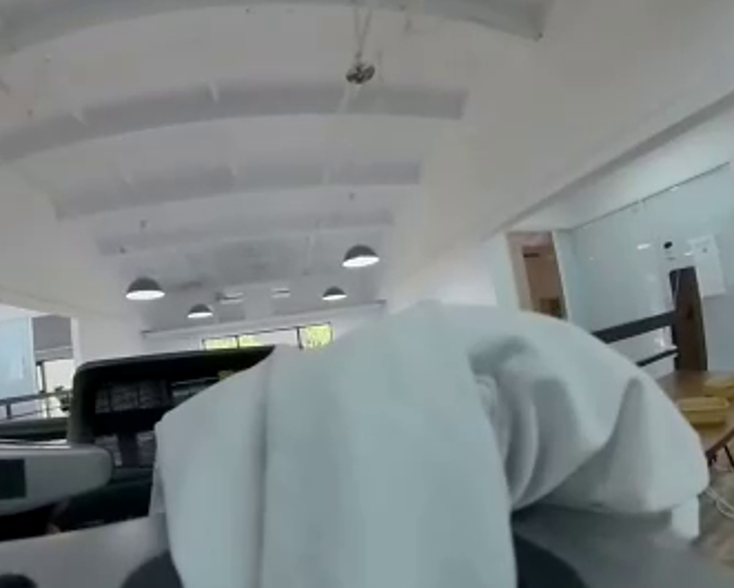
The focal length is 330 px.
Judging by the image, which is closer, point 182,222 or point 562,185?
point 562,185

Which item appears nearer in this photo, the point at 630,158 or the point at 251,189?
the point at 630,158

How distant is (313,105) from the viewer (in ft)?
11.733

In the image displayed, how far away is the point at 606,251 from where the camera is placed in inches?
161.21

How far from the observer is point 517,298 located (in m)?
4.391

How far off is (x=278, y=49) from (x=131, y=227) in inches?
152.14

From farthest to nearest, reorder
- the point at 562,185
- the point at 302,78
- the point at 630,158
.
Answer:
the point at 302,78 → the point at 562,185 → the point at 630,158

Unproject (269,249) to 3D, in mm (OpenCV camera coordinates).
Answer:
(-1939, -904, 6541)

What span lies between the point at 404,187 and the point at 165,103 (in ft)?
11.815

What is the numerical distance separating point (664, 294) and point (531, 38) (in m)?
3.192

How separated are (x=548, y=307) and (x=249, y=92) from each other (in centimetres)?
398.3

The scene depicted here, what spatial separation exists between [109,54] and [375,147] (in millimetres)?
3335

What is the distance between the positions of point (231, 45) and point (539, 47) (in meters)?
2.813

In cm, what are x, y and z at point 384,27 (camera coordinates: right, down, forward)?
(17.2, -240.8, 264.1)

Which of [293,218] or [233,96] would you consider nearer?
[233,96]

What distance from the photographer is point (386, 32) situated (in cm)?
269.6

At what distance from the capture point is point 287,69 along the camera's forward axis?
307.9 centimetres

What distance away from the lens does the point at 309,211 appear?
5.648m

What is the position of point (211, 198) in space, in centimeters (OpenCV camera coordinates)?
(-232.7, -147.3, 474.5)

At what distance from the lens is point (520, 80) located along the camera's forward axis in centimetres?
296.1

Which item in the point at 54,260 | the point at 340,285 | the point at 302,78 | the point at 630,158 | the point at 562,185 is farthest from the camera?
the point at 340,285

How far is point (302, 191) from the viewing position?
201.96 inches

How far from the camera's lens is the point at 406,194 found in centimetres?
555.3
